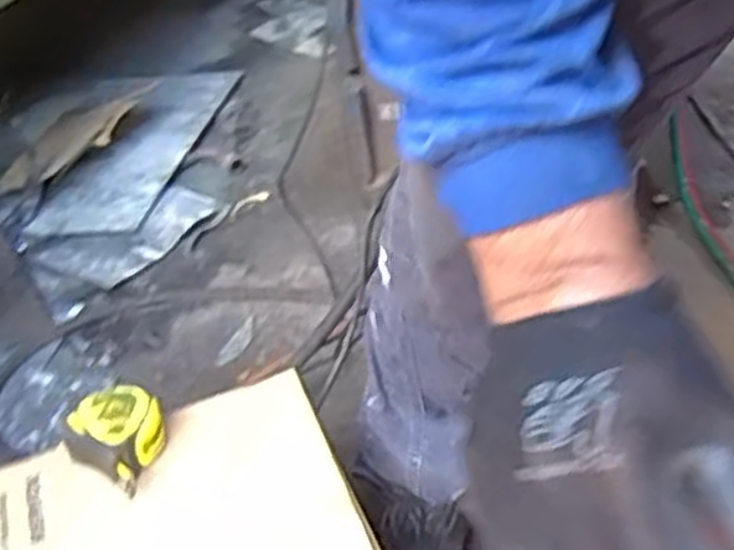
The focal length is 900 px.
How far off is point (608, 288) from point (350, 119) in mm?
850

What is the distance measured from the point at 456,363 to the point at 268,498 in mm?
169

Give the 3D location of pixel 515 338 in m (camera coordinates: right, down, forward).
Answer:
(0.058, 0.025, 0.353)

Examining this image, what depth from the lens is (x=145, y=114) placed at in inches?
64.50

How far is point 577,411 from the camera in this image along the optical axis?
1.017 ft

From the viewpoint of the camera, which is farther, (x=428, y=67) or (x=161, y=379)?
(x=161, y=379)

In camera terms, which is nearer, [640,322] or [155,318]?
[640,322]

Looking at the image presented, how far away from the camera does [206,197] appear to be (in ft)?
4.800

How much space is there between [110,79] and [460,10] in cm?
164.6

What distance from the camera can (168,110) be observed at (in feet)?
5.436

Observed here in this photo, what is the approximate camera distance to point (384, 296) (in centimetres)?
67.4

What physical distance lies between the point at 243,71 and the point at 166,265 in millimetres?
610

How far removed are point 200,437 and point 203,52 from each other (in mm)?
1369

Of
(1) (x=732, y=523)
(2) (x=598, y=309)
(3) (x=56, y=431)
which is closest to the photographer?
(1) (x=732, y=523)

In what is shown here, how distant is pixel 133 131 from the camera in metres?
1.593

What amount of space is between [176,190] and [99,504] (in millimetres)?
880

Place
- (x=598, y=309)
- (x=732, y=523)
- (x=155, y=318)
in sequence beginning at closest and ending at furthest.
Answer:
(x=732, y=523) → (x=598, y=309) → (x=155, y=318)

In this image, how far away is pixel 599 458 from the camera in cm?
29.3

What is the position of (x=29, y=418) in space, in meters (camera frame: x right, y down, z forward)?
(-0.417, 0.177, 1.129)

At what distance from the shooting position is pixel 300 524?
0.636 metres

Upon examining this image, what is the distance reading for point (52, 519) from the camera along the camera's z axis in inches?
26.04

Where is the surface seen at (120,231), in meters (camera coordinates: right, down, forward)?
(-0.379, -0.068, 1.401)
